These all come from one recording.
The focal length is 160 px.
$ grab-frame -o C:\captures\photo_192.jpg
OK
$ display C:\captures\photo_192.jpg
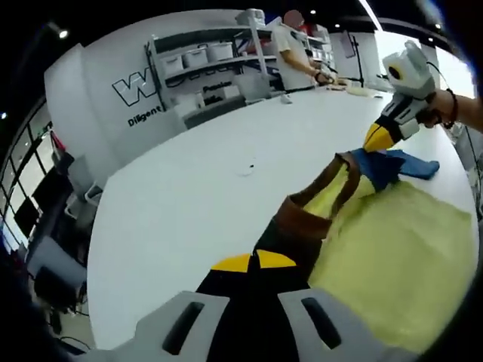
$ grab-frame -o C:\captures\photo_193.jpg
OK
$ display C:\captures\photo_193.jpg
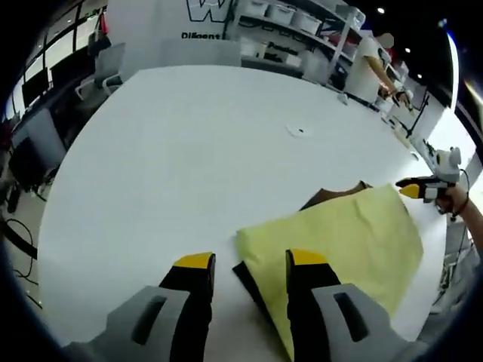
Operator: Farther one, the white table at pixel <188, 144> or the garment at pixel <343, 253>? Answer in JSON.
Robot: {"answer": "white table"}
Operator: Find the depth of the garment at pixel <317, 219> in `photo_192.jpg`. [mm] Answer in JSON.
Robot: {"answer_mm": 115}
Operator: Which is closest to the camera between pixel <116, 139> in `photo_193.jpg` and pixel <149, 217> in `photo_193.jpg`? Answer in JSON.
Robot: {"answer": "pixel <149, 217> in `photo_193.jpg`"}
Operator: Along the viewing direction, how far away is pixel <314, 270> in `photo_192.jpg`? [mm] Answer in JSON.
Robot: {"answer_mm": 143}
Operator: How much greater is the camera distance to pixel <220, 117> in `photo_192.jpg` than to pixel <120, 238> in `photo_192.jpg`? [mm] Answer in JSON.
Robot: {"answer_mm": 604}
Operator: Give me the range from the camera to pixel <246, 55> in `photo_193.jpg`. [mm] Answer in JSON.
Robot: {"answer_mm": 1393}
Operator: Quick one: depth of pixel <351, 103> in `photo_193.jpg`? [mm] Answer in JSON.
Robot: {"answer_mm": 766}
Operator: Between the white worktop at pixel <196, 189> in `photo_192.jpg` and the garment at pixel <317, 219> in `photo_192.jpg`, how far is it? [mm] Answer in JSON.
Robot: {"answer_mm": 271}
